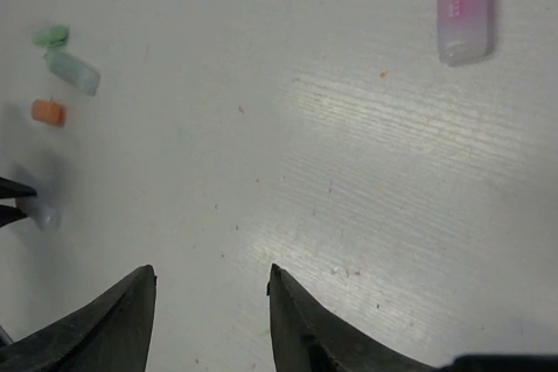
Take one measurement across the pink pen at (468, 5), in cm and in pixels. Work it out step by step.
Actual size ≈ 2.5 cm
Edge pixels: (438, 5), (490, 5)
Size in the image = 490 - 438 = 52 px
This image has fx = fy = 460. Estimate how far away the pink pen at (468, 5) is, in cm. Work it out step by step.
Distance = focal length · actual size / size in the image = 460 · 2.5 / 52 = 22.1 cm
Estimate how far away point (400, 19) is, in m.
0.26
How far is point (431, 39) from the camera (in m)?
0.25
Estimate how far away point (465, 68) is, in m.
0.24
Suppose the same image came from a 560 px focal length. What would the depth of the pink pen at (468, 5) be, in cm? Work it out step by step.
Distance = focal length · actual size / size in the image = 560 · 2.5 / 52 = 26.9 cm
